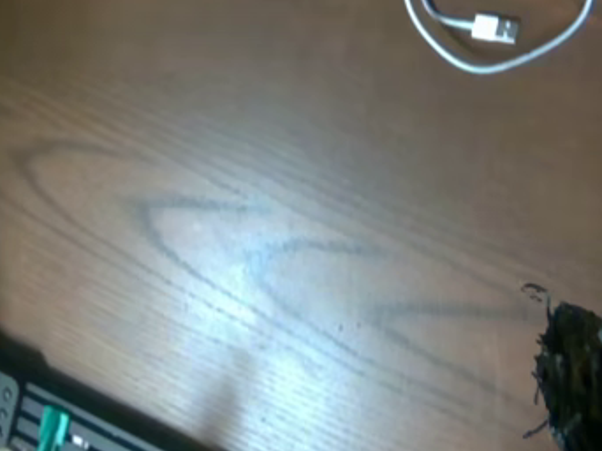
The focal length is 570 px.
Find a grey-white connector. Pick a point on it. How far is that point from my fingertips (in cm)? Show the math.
Where the fingertips would meet: pixel (241, 365), depth ≈ 9.5 cm
Grey-white connector: pixel (491, 29), depth ≈ 35.2 cm
Ahead = object depth - fingertip depth = 35.2 - 9.5 = 25.7 cm
Right of the fingertips ≈ 15.4 cm
Down from the fingertips ≈ -11.3 cm
Straight-line distance = √(ahead² + right² + down²) = √(25.7² + 15.4² + (-11.3)²) = 32.0 cm
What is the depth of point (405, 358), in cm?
39.7
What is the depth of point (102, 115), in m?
0.44
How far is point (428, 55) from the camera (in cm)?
36.8
